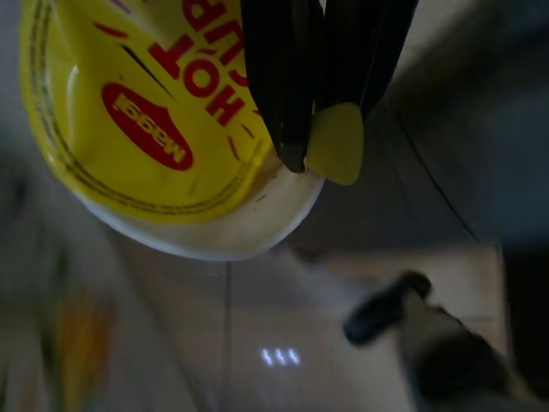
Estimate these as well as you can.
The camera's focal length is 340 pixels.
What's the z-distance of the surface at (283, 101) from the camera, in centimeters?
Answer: Approximately 7.0 centimeters.
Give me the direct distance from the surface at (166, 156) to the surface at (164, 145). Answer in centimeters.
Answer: Approximately 0.3 centimeters.
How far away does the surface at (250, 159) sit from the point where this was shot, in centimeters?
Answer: Approximately 11.5 centimeters.
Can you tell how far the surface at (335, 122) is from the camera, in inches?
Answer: Approximately 2.9 inches.
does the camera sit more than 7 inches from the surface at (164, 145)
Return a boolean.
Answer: False
